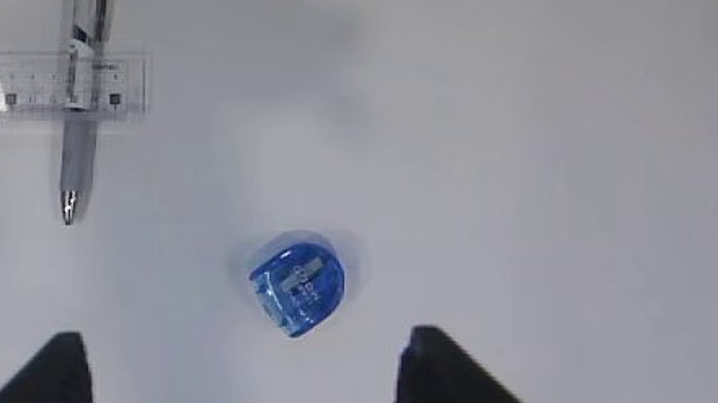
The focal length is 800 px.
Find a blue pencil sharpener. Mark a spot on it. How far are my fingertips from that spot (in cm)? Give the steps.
Where the fingertips would meet: at (238, 352), depth ≈ 12.1 cm
Blue pencil sharpener: at (299, 287), depth ≈ 36.1 cm
Forward = object depth - fingertip depth = 36.1 - 12.1 = 24.0 cm
Right of the fingertips ≈ 2.5 cm
Down from the fingertips ≈ 2.1 cm
Total distance = sqrt(forward^2 + right^2 + down^2) = sqrt(24.0^2 + 2.5^2 + 2.1^2) = 24.2 cm
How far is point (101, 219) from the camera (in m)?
0.387
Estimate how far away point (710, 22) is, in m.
0.367
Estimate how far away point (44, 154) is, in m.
0.391
